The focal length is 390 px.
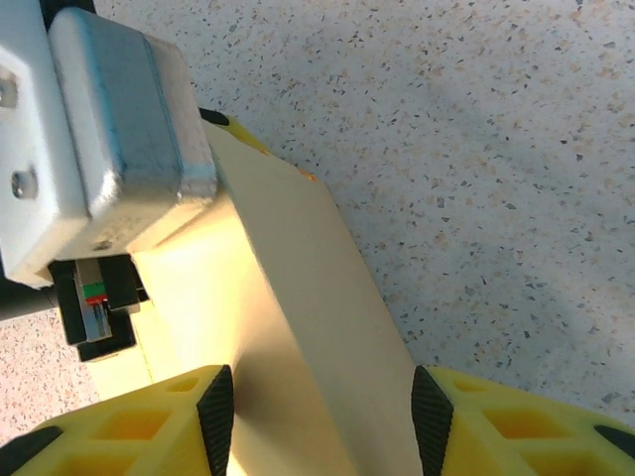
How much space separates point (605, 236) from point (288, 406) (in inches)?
5.40

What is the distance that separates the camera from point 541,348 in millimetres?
155

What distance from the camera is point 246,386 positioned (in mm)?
96

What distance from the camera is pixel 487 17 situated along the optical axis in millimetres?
169

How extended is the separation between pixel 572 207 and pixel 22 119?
17.7cm

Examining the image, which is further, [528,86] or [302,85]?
[302,85]

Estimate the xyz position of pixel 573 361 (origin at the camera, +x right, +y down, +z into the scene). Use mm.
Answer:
(99, 47, 150)

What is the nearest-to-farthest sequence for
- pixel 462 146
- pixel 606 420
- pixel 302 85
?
pixel 606 420, pixel 462 146, pixel 302 85

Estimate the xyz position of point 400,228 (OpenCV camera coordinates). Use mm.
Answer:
(37, -6, 178)

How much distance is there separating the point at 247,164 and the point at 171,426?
0.238 ft

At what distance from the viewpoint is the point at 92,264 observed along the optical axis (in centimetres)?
11.5

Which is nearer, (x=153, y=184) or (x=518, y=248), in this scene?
(x=153, y=184)

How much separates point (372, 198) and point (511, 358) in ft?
0.297

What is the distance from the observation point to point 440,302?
6.69 inches

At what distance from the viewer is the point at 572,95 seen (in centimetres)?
15.5

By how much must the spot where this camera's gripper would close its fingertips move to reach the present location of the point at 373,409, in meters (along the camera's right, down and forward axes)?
(0.014, 0.013, 0.017)

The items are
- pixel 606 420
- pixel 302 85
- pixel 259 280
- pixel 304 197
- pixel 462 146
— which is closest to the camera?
pixel 606 420

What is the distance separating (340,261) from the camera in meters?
0.151

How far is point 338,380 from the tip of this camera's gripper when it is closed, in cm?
0.8

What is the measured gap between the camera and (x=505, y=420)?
0.070 meters

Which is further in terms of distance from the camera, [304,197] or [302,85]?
[302,85]

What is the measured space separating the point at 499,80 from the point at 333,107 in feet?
0.249

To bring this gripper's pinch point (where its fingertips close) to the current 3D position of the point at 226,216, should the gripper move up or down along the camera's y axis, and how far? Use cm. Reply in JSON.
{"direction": "up", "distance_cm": 4.1}

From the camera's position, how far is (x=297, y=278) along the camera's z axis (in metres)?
0.107

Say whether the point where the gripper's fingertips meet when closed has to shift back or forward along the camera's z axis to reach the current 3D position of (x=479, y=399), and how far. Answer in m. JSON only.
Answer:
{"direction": "back", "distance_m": 0.022}

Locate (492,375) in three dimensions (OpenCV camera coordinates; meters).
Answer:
(0.072, 0.055, 0.160)

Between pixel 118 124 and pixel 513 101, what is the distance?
6.14 inches
